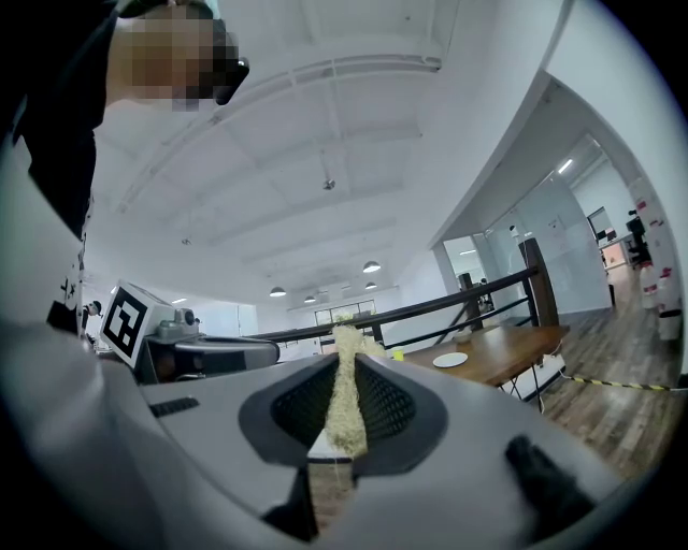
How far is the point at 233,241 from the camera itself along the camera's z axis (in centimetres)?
390.7

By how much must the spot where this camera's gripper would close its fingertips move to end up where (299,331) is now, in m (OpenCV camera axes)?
(-0.352, 0.362, 1.008)

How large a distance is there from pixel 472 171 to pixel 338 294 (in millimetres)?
5589

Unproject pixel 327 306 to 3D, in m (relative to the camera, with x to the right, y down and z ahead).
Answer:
(-0.842, 1.266, 6.251)

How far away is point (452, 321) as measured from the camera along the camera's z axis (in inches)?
93.73

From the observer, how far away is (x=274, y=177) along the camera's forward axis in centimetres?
261.0

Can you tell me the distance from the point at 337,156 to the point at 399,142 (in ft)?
3.805

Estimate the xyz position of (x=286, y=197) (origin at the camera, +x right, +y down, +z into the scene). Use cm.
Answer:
(-133.1, -165.9, 314.1)

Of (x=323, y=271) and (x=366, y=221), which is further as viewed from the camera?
(x=323, y=271)

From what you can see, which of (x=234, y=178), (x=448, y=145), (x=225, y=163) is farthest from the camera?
(x=234, y=178)

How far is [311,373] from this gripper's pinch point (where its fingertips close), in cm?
3.1

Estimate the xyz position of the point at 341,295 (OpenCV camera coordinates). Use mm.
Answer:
(-291, 838, 6271)

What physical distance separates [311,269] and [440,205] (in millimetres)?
4784

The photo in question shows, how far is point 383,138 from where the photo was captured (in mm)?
2254

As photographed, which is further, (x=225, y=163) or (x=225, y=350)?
(x=225, y=163)

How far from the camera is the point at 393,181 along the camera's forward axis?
10.840ft

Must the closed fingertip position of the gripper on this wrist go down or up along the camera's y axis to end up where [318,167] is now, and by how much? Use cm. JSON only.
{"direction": "up", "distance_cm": 204.4}

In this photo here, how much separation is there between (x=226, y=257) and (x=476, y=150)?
6.169 metres

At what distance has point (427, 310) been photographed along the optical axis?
1.063 m

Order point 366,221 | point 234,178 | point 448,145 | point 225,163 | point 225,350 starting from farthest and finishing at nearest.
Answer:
point 366,221 → point 234,178 → point 225,163 → point 448,145 → point 225,350

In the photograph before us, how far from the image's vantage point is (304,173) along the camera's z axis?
2.708 metres

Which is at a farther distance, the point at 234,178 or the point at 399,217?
the point at 399,217

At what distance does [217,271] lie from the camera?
4.001 metres

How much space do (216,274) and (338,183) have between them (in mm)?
4185

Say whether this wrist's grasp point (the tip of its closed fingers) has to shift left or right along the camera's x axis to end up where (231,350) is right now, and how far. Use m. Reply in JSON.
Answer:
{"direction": "left", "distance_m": 0.100}

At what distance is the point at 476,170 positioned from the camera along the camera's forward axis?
4.557 ft

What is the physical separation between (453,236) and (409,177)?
193.4 centimetres
